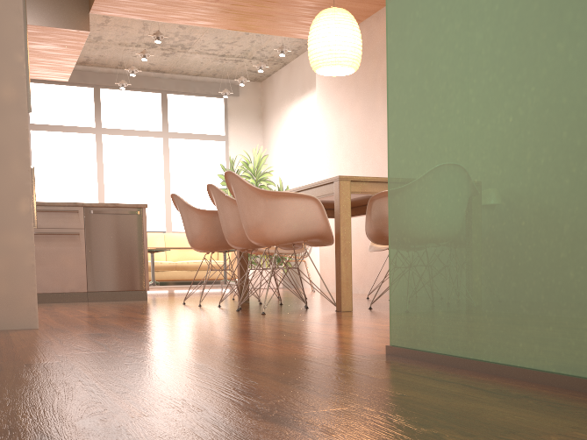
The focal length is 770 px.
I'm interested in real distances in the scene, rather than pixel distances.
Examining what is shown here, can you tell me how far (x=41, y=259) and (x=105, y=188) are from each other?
5415mm

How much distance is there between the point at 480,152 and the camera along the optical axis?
1.83 meters

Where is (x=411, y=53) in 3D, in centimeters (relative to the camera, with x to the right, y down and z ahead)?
(32, -44, 215)

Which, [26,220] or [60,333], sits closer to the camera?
[60,333]

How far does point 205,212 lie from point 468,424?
190 inches

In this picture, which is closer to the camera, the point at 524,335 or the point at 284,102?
the point at 524,335

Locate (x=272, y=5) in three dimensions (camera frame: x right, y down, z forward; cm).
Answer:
(-19, -203, 784)

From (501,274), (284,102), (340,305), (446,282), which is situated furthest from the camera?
(284,102)

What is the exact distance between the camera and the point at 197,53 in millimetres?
11753

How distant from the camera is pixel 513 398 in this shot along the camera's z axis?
1.41 metres

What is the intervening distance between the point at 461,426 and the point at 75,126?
11.8 metres

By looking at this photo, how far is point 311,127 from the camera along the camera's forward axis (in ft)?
37.4

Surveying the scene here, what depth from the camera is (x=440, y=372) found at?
1812mm

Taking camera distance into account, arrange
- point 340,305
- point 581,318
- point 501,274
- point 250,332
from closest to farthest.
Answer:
point 581,318 → point 501,274 → point 250,332 → point 340,305

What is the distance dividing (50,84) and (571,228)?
11.6m

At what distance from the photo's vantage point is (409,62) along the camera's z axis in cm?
216

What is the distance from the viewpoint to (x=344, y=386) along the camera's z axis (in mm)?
1611

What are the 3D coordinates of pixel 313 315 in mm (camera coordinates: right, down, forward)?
(110, 530, 4271)

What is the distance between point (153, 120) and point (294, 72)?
7.86ft

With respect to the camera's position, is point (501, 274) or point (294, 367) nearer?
point (501, 274)

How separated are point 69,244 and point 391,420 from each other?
20.7 ft

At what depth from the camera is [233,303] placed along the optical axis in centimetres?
620

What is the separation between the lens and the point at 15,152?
3.71m
